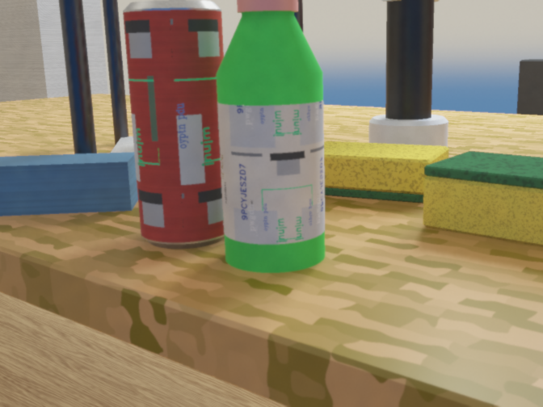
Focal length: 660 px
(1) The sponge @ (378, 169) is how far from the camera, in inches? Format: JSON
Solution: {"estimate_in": 18.4}
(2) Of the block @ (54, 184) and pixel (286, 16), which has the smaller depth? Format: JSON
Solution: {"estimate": "pixel (286, 16)"}
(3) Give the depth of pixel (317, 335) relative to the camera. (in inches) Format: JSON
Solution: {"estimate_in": 10.1}
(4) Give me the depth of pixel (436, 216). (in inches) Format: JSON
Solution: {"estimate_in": 15.4}
